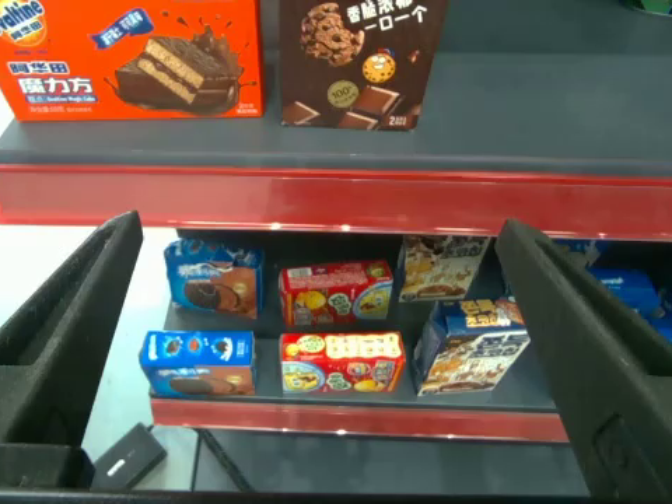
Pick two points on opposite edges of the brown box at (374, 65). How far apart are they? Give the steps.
Actual size ≈ 5.9 cm
Endpoints: (282, 65), (431, 65)
Size in the image = 431 − 282 = 149 px
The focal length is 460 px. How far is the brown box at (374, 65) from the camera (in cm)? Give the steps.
Distance = focal length × actual size / size in the image = 460 × 5.9 / 149 = 18.2 cm
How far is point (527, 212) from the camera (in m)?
0.196
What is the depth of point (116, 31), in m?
0.181
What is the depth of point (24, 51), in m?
0.187
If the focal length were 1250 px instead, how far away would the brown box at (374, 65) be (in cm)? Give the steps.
Distance = focal length × actual size / size in the image = 1250 × 5.9 / 149 = 49.5 cm
